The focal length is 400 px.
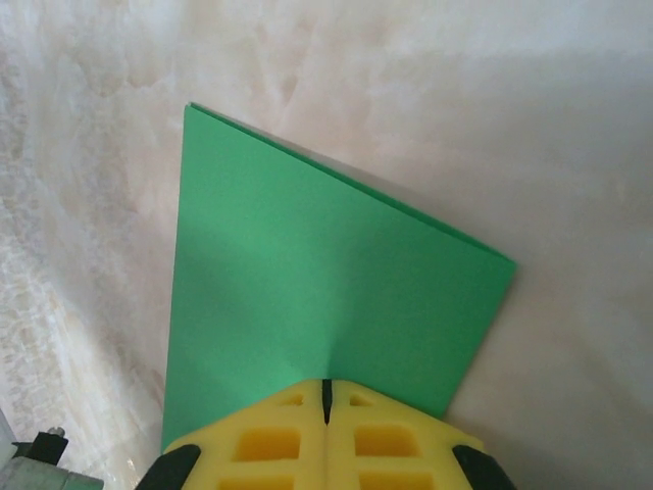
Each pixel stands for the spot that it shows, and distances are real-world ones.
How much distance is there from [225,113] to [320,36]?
1.38 inches

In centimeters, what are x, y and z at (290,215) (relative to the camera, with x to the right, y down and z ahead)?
(-0.8, -0.8, 9.3)

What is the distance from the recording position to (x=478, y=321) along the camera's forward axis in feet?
0.223

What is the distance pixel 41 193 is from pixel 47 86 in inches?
2.56

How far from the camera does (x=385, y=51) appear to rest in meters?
0.071

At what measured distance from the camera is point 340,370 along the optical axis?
0.301 ft

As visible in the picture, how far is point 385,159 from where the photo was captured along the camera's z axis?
0.246 ft

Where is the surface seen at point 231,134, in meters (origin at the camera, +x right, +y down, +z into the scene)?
(-0.024, -0.029, 0.101)

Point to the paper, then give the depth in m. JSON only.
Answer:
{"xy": [305, 265], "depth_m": 0.092}

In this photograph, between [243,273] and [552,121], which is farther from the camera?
[243,273]

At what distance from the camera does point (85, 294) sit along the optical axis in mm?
203

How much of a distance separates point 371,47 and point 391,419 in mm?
67

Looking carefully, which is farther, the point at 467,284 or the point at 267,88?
the point at 267,88

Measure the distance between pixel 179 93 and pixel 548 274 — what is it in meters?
0.106

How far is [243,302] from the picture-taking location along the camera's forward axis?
0.366 ft

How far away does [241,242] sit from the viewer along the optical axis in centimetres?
10.7

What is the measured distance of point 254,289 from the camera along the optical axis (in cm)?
10.7

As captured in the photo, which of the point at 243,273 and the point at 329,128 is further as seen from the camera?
the point at 243,273
